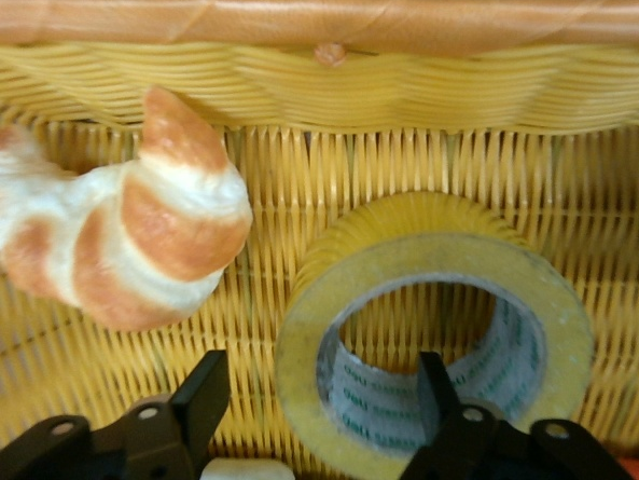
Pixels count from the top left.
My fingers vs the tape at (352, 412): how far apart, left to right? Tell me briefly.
About 1.2 centimetres to the right, I think.

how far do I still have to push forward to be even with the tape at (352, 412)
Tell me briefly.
Still 0.7 centimetres.

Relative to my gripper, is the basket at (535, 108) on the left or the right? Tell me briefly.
I'd say right.

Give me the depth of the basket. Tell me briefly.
Its depth is about 14.6 centimetres.

